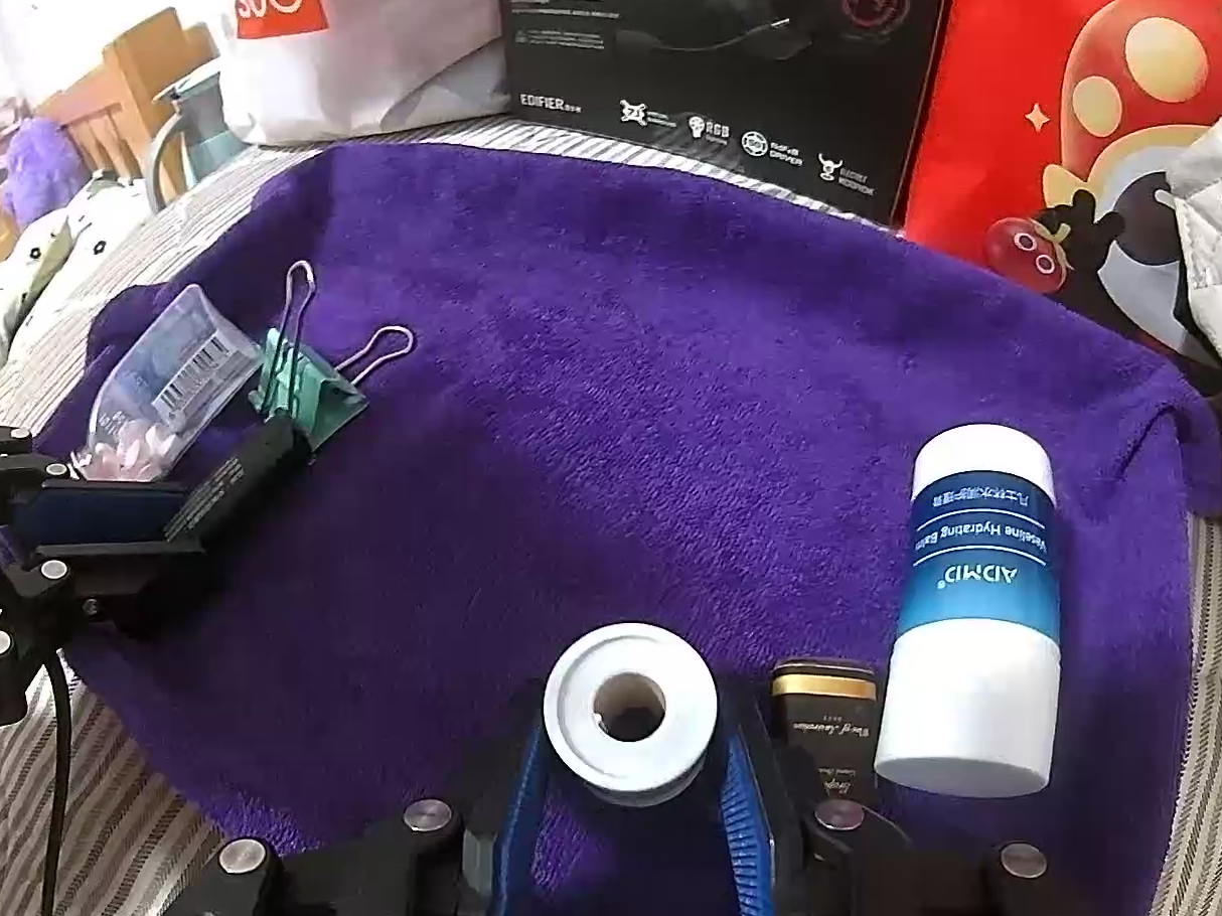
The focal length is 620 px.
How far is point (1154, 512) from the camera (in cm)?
11.7
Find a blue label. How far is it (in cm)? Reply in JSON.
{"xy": [980, 529], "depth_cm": 10.9}
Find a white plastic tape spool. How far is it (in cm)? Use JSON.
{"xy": [628, 679], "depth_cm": 10.2}
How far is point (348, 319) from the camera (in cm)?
19.3
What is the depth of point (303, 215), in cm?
20.3
